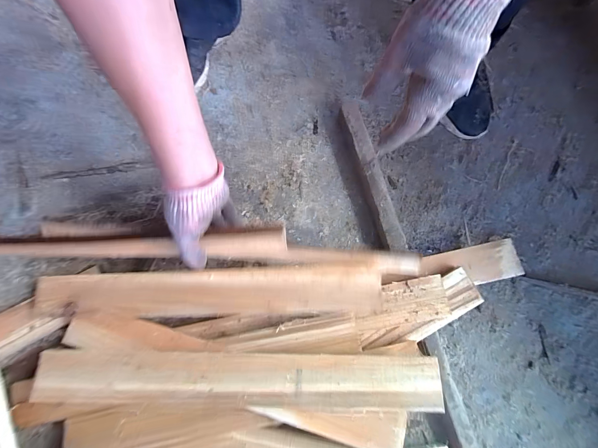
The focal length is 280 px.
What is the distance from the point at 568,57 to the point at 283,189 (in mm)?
760

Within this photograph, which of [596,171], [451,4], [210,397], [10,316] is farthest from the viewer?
[596,171]

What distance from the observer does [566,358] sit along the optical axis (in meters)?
0.51

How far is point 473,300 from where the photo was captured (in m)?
0.45

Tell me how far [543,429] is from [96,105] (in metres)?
0.98

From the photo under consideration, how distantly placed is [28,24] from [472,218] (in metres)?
0.99

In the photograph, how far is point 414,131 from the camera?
0.30 m

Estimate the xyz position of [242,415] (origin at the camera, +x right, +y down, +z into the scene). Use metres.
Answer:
(-0.076, 0.257, 0.382)

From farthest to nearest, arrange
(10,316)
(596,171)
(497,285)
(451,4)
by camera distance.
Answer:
(596,171), (497,285), (10,316), (451,4)

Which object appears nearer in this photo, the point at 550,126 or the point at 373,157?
the point at 373,157

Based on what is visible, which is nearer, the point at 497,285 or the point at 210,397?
the point at 210,397

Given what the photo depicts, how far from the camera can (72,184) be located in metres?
0.50

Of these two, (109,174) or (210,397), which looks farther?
(109,174)

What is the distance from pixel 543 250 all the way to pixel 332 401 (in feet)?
1.65

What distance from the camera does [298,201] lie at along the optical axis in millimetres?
539

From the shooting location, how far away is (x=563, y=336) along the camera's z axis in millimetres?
517

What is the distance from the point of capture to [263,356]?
38.8 cm

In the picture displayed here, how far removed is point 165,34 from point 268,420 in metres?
0.46

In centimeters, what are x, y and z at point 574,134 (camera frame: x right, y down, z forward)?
(61.3, -19.9, 63.4)

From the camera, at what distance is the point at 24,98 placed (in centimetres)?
53.9

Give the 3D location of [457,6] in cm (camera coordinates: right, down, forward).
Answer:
(12.5, -17.2, 22.5)

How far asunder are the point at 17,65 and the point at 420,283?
0.85 meters

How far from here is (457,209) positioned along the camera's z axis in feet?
1.85
